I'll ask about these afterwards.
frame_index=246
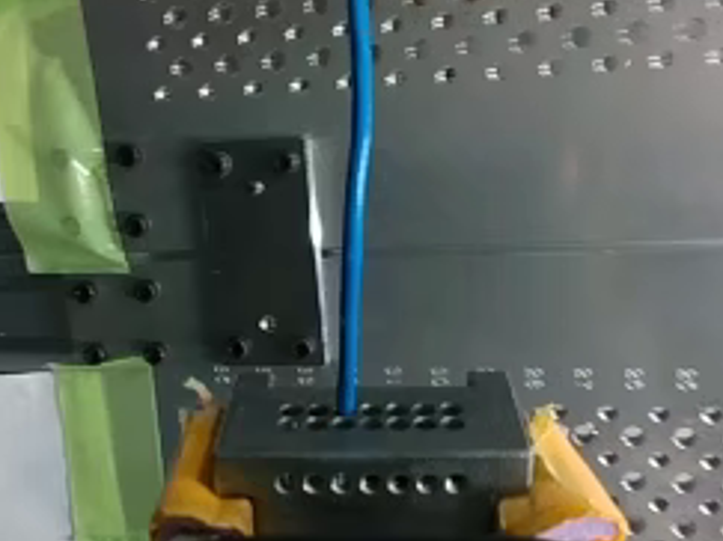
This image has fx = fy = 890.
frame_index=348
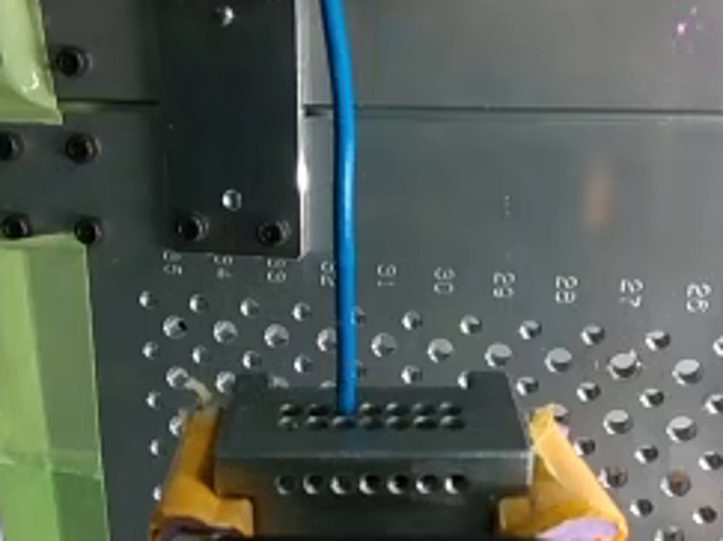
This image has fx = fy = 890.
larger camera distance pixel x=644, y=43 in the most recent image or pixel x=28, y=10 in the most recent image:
pixel x=28, y=10 in the most recent image
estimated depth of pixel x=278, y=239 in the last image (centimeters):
30
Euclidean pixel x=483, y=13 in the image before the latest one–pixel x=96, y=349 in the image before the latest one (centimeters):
23
